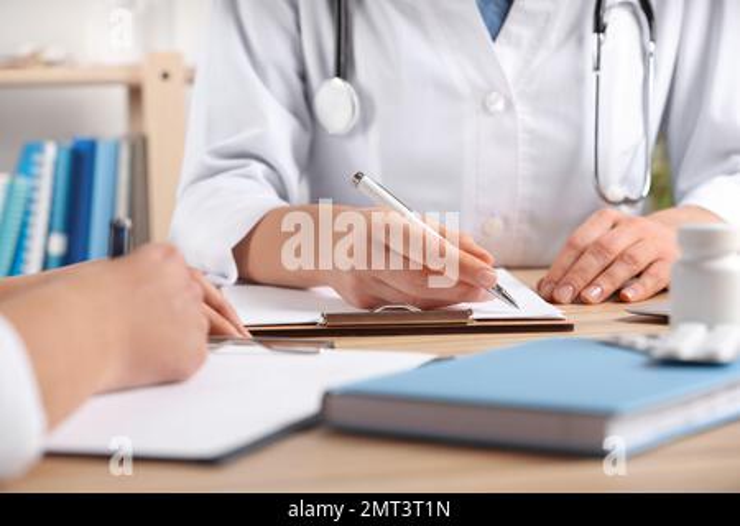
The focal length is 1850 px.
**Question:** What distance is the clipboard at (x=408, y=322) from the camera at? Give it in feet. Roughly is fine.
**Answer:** 4

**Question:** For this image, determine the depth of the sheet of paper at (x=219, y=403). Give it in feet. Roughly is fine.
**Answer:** 3

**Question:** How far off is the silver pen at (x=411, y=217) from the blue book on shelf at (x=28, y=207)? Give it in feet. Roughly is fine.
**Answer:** 4

